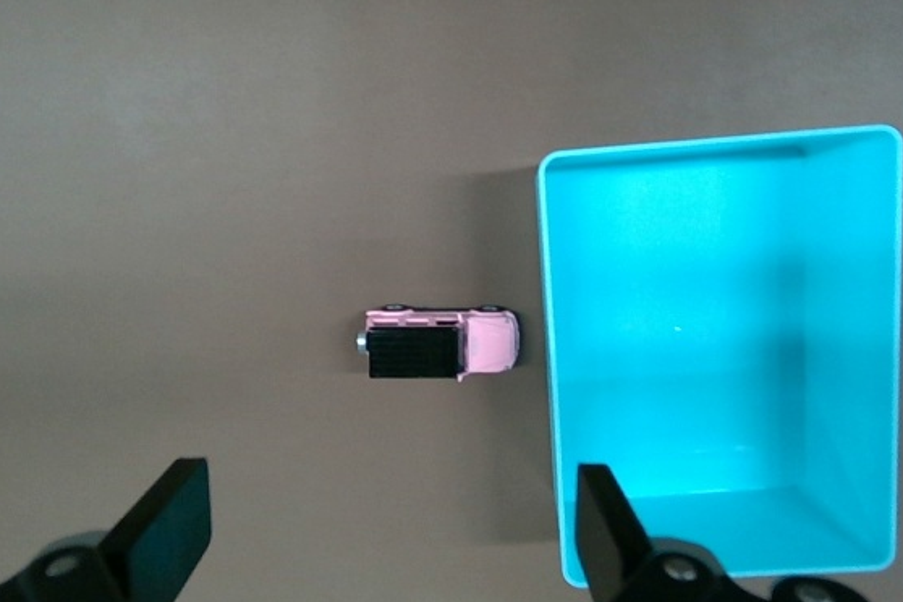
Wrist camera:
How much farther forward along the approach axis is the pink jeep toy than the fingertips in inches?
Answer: Estimated 13 inches.
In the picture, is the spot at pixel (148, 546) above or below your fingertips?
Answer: The spot at pixel (148, 546) appears below the fingertips in the picture.
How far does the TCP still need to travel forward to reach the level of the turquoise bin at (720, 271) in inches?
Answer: I'd say 14 inches.
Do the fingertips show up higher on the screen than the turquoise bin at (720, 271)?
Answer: No.
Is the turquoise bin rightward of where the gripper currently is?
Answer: Yes.
